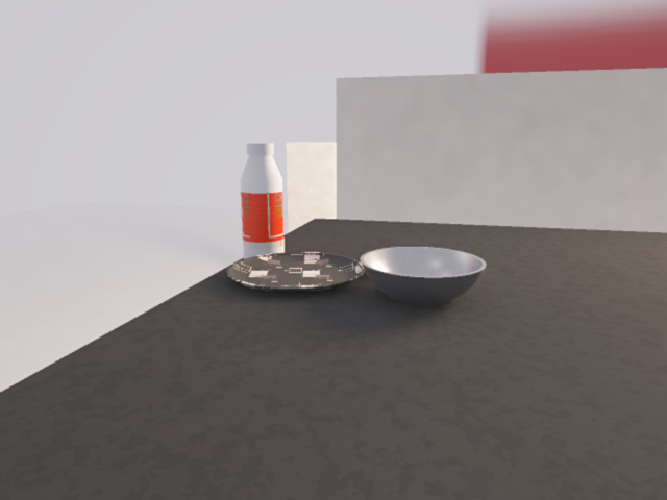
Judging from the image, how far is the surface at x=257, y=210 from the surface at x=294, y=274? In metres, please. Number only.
0.09
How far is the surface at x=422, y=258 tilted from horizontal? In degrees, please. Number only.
61
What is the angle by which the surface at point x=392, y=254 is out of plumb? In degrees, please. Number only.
25
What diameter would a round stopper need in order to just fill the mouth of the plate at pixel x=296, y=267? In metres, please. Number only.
0.13
